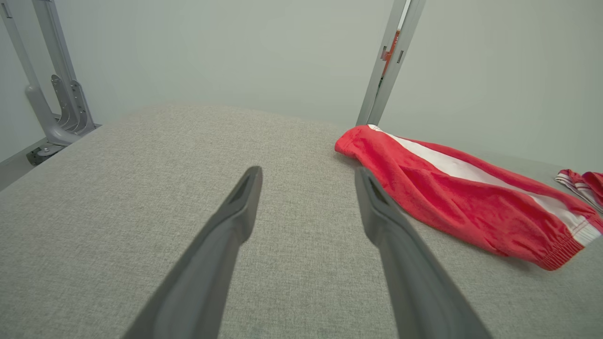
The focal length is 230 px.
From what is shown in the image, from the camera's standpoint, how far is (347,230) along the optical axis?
237mm

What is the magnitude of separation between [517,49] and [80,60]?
1.347 m

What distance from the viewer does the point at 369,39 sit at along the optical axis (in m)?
0.644

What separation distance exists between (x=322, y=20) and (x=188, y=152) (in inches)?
20.97

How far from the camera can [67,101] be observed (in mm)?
768

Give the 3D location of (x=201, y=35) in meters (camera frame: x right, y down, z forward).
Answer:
(-0.289, -0.366, 0.656)

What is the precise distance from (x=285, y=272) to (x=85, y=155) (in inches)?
11.47

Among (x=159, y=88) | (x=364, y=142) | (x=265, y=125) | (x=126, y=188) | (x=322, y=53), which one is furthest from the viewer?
(x=159, y=88)

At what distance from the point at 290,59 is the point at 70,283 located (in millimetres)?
669

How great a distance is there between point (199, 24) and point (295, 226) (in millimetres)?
673

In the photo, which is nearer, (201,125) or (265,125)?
(201,125)

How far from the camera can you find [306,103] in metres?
0.755

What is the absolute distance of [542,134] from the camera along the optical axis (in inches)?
30.30

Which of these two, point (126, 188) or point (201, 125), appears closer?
point (126, 188)

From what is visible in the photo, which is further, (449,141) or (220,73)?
(449,141)

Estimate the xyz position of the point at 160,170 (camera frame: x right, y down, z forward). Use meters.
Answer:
(-0.167, 0.011, 0.268)

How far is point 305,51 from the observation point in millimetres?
667

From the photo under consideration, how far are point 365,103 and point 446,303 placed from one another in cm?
74.8

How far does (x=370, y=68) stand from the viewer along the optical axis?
688 mm

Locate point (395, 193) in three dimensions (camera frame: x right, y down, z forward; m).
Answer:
(0.114, 0.039, 0.277)

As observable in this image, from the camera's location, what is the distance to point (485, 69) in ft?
2.193

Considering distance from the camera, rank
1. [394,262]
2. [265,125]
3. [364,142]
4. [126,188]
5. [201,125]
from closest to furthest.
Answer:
[394,262]
[126,188]
[364,142]
[201,125]
[265,125]

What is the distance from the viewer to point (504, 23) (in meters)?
0.599
